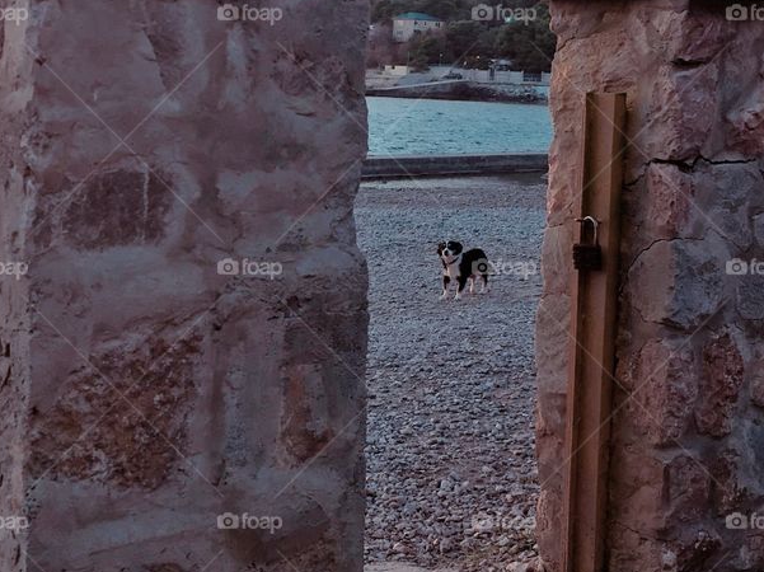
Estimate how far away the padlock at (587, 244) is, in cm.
416.8
